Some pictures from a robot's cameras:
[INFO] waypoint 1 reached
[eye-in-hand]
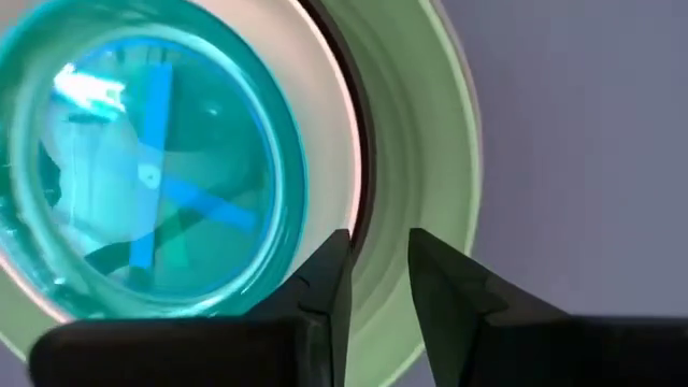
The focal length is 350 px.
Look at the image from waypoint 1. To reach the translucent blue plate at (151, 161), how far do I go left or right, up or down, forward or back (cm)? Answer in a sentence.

The fingertips will meet the translucent blue plate at (151, 161) after a gripper-frame move of 10.7 cm to the left, 1.0 cm up and 7.0 cm forward.

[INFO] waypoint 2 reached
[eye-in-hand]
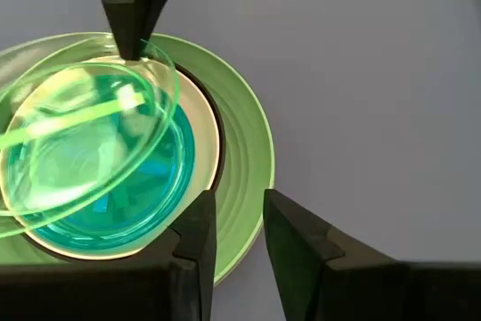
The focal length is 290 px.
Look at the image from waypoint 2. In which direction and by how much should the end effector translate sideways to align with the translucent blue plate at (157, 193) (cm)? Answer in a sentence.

Taken left-right from the claw, the translucent blue plate at (157, 193) is located 5.9 cm to the left.

